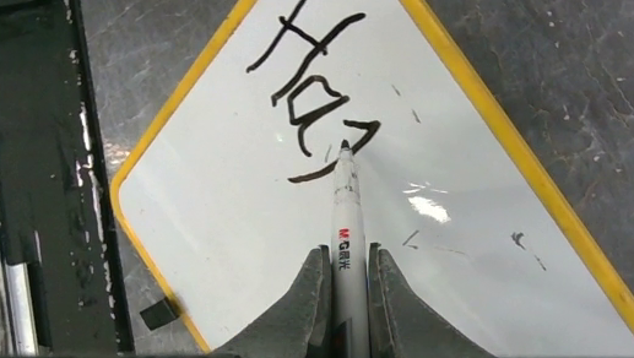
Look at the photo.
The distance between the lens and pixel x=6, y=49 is 0.344 meters.
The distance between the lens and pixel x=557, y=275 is 0.164 meters.
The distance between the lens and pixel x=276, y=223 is 0.231 meters.
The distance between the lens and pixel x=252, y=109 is 0.222 meters.
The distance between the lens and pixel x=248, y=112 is 0.224 meters.
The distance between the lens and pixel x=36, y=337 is 0.324 meters.
